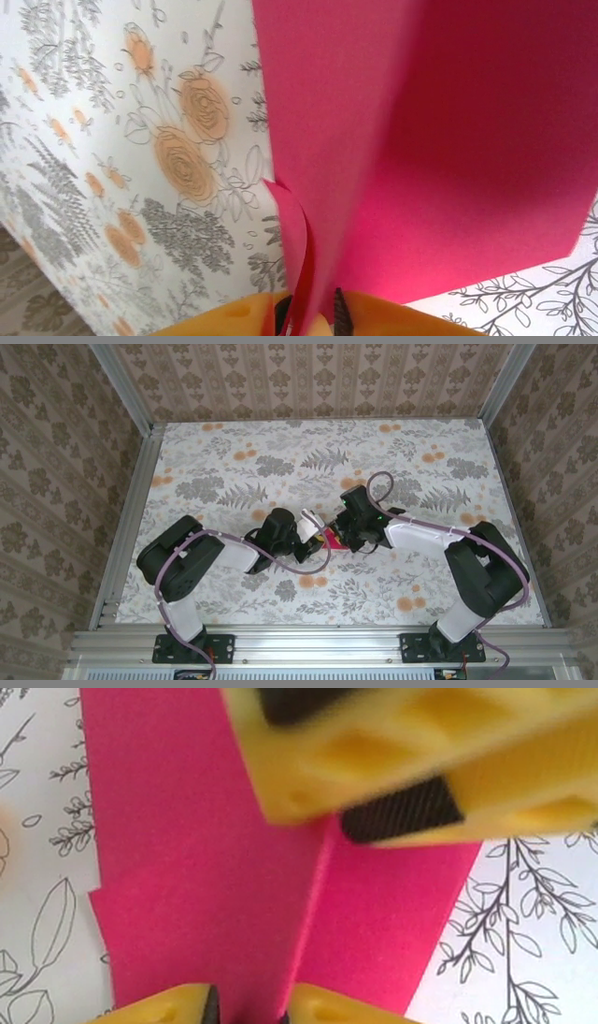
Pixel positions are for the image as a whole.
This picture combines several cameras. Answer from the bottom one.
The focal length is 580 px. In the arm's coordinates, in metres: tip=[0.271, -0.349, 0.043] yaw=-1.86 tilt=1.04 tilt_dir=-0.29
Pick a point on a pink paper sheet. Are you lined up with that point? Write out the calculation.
Pink paper sheet: pixel (200, 841)
Where the gripper would land if lowered vertically: (245, 1009)
Error right in the image: about -0.009 m
Error up in the image: about 0.036 m
Image right, in the arm's axes = (cos(yaw), sin(yaw)) = (cos(-1.86), sin(-1.86)) = (-0.285, -0.958)
Image up, in the arm's axes = (-sin(yaw), cos(yaw)) = (0.958, -0.285)
Move = error right * image right + error up * image up = -0.009 * (-0.285, -0.958) + 0.036 * (0.958, -0.285) = (0.037, -0.002) m
Target = tip + move = (0.271, -0.349) + (0.037, -0.002) = (0.308, -0.351) m
Distance to move = sqrt(0.037^2 + (-0.002)^2) = 0.037 m
Lined up (within 0.02 m)? 0.037 >= 0.02, so no
